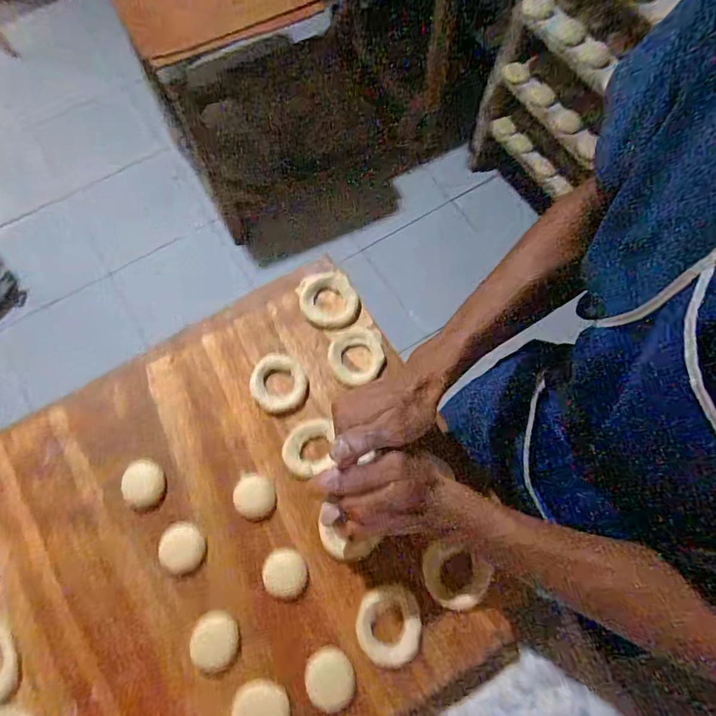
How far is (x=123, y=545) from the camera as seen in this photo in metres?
0.46

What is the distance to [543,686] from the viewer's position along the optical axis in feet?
1.45

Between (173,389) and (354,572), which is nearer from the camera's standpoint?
(354,572)

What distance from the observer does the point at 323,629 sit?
0.43m

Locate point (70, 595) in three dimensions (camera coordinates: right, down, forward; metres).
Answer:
(-0.276, 0.228, 0.442)

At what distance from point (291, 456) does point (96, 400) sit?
0.23m

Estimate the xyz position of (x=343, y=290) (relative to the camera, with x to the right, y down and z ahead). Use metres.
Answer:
(-0.017, -0.078, 0.531)

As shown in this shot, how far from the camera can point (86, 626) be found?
434 mm

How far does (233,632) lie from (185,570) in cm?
7.3

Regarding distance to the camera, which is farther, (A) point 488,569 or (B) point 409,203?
(B) point 409,203

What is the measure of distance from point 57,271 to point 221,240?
1.884ft

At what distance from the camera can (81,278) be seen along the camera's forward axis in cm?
164.8

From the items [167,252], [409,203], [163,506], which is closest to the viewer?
[163,506]

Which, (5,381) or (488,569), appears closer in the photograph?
(488,569)

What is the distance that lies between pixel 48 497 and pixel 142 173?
1.44 m

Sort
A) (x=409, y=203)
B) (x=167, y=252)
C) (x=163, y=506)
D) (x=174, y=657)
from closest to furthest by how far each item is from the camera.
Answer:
(x=174, y=657)
(x=163, y=506)
(x=409, y=203)
(x=167, y=252)

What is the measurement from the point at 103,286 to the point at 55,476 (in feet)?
4.70

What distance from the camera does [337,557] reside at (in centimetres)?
44.7

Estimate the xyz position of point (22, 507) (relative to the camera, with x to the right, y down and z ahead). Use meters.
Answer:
(-0.338, 0.150, 0.465)

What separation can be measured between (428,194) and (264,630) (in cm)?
135.3

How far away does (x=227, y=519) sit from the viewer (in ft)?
1.50

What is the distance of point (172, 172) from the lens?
1614 mm

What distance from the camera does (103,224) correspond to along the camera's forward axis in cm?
164.1
